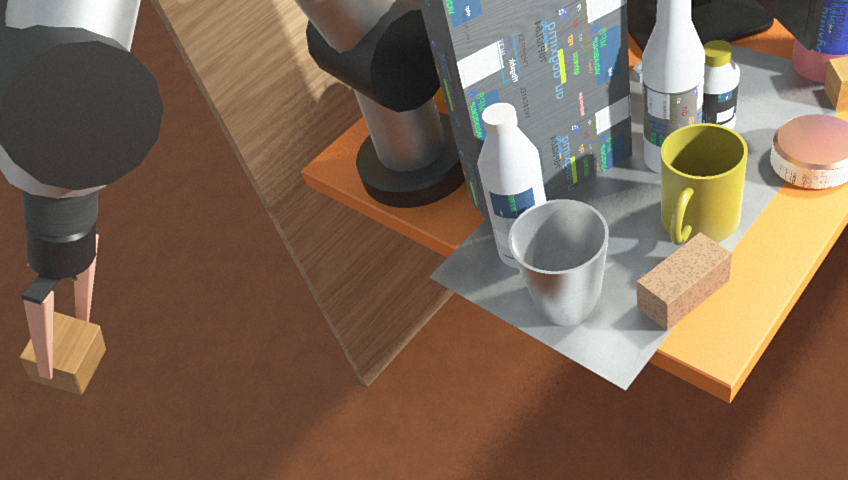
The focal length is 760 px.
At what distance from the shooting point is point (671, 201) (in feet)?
2.48

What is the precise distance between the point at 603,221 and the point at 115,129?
0.42 metres

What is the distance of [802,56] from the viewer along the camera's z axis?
35.01 inches

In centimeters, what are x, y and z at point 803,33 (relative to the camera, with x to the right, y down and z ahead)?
(37.7, -20.5, 75.6)

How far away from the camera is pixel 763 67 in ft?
3.05

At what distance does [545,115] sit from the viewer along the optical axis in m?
0.78

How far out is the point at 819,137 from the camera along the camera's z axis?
31.02 inches

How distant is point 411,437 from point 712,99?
88.2 cm

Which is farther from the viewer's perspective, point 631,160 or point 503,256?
point 631,160

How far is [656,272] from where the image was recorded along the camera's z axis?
0.71m

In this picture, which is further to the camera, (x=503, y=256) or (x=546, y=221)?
(x=503, y=256)

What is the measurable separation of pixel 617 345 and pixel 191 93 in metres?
2.04

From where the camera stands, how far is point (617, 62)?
2.551 ft

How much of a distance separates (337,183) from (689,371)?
0.48 metres

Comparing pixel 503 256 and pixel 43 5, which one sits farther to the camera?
pixel 503 256

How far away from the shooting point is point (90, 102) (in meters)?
0.52

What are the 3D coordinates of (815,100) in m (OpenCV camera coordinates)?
(0.449, -0.160, 0.873)
